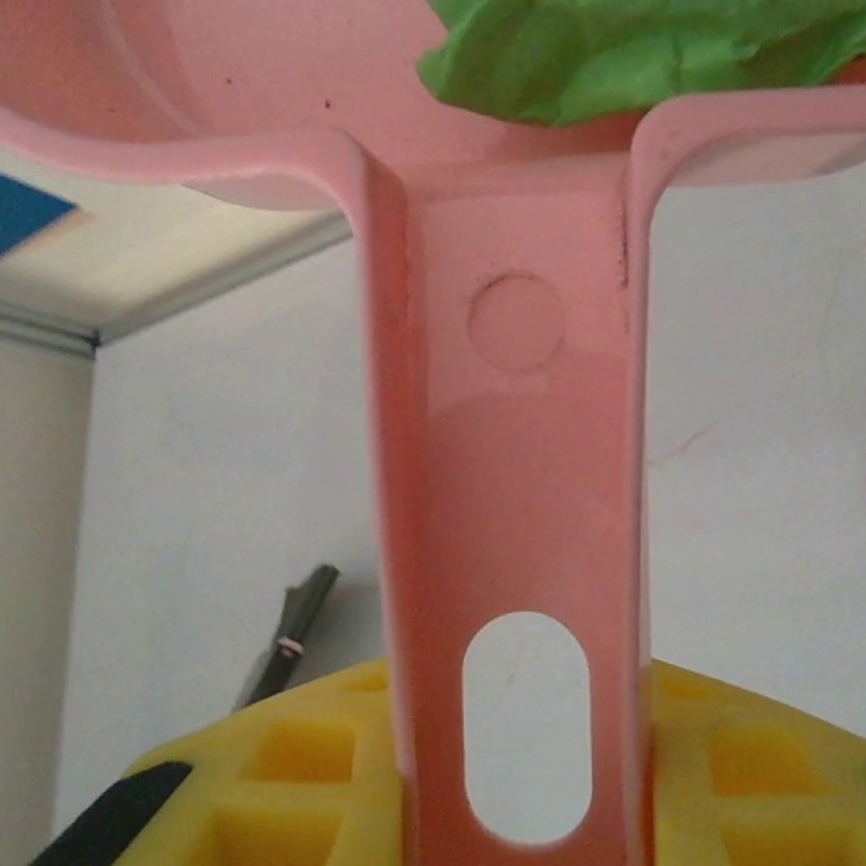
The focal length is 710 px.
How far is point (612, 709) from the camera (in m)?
0.073
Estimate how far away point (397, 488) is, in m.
0.069
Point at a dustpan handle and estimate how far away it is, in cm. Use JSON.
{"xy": [507, 296], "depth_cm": 6.9}
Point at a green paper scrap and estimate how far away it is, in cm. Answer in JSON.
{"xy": [534, 62], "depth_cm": 9.2}
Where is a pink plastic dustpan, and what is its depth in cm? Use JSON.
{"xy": [502, 233], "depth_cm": 6.8}
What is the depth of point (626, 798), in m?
0.072
